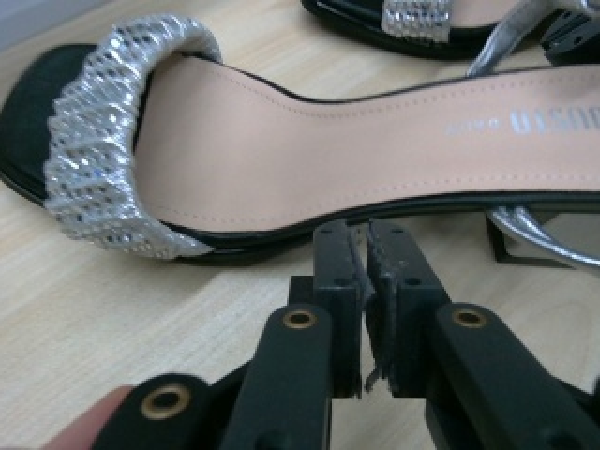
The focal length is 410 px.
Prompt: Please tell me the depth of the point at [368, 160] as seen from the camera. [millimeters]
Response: 135 mm

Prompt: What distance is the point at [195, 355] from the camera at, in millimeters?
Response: 131 mm

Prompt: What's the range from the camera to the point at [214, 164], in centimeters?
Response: 15.4 cm

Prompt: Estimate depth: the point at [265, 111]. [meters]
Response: 0.161 m

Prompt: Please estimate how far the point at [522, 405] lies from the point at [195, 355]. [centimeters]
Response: 10.4 cm

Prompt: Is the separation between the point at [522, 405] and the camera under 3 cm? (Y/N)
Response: N

